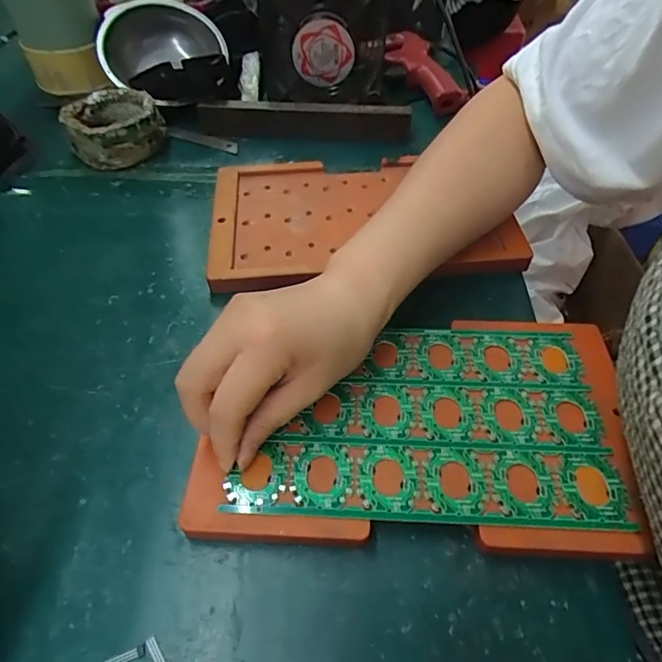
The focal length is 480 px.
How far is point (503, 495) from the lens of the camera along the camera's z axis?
0.240 metres

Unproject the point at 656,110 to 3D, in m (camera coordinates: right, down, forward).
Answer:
(0.164, -0.111, 0.241)

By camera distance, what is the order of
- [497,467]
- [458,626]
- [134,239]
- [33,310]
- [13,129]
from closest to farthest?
[458,626] < [497,467] < [33,310] < [134,239] < [13,129]

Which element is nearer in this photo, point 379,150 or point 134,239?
point 134,239

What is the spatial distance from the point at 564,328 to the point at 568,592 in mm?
154

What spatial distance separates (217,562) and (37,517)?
0.100 m

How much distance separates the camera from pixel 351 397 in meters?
0.278

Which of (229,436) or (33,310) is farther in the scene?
(33,310)

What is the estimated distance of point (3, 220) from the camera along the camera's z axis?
0.403 meters

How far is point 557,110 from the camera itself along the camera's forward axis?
0.287 m

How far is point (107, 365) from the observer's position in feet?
1.022

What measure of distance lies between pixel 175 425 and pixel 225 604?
0.338 ft

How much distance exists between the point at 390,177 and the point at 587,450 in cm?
27.0

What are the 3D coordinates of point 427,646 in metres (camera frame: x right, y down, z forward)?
(0.043, 0.141, 0.214)

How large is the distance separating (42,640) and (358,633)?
0.468ft

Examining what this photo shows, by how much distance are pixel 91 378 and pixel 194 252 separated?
0.127 metres

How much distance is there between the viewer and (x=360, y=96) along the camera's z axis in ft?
1.640

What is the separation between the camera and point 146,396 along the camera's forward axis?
297mm

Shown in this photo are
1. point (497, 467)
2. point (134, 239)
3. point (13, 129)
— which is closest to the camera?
point (497, 467)

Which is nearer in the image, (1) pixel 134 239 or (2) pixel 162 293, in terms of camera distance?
(2) pixel 162 293

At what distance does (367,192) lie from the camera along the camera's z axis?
40.9 cm

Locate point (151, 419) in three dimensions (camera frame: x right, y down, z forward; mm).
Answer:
(-107, 53, 285)

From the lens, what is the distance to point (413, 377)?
0.939ft
